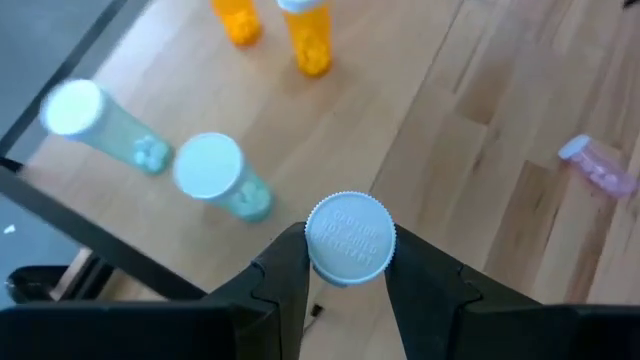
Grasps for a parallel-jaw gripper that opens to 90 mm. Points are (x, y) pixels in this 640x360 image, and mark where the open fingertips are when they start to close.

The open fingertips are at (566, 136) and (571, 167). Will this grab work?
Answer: Yes

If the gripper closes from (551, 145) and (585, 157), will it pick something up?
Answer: No

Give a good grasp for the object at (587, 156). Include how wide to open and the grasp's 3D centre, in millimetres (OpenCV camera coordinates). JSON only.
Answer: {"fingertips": [[572, 176], [576, 129]], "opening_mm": 50, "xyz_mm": [246, -29, 312]}

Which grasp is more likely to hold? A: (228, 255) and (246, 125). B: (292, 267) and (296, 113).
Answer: A

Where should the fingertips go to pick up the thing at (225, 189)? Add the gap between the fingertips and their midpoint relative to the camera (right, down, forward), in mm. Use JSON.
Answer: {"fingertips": [[201, 229], [268, 146]], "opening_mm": 49, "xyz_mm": [-40, 2, 151]}

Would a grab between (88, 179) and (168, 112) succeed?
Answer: Yes

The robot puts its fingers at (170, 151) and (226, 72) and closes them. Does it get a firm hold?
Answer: No

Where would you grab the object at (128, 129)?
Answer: [[88, 174], [149, 95]]

